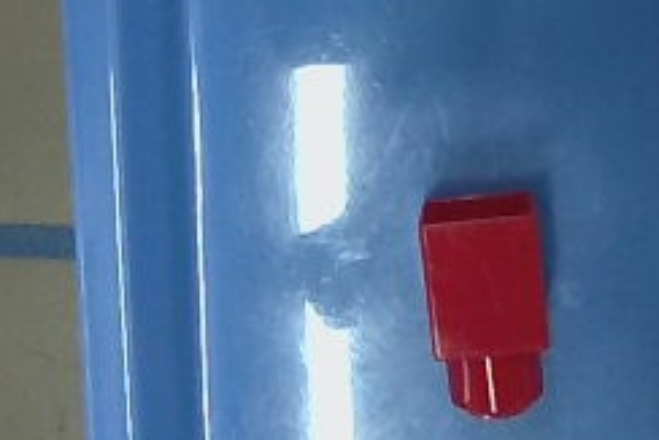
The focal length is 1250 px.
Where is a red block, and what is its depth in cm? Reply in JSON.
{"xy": [484, 303], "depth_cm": 31.5}
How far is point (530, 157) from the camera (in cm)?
32.8
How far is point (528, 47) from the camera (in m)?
0.32
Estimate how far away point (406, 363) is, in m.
0.34
